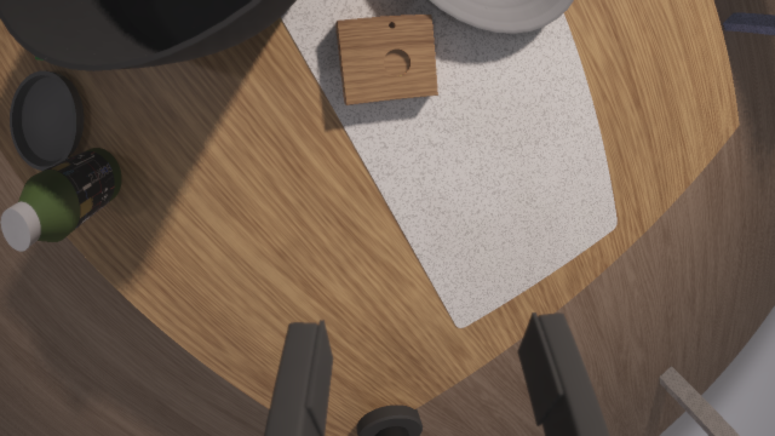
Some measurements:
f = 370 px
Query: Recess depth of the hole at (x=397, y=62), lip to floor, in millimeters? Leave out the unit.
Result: 3
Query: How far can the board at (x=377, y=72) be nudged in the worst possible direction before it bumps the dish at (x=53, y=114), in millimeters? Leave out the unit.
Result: 234
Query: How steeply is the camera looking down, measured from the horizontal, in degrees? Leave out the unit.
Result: 65
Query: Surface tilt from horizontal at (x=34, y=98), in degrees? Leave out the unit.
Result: 0
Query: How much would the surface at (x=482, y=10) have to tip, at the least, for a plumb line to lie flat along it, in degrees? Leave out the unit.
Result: 61
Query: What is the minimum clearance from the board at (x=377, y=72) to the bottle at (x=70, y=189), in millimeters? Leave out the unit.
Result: 211
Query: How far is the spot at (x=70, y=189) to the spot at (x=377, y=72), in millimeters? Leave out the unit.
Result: 249
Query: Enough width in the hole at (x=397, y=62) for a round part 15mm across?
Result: Yes
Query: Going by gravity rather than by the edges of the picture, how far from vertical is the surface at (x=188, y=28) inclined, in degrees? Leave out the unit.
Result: 90
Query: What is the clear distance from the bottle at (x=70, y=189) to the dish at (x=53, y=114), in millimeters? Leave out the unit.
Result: 6
